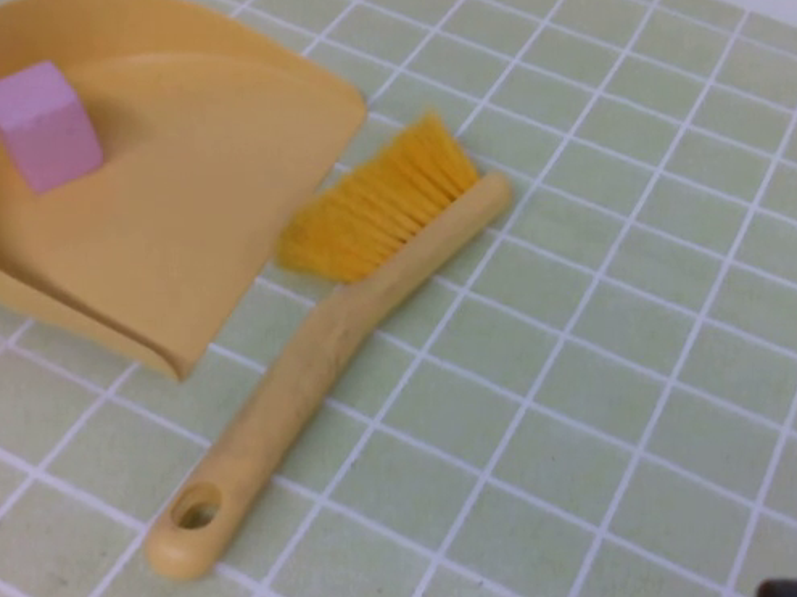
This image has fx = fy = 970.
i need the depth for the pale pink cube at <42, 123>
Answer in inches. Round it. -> I'd estimate 16 in.
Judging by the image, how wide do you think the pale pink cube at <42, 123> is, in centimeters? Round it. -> roughly 3 cm
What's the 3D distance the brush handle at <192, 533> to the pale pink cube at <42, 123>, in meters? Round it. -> That's roughly 0.19 m.
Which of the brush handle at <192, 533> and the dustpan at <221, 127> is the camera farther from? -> I think the dustpan.
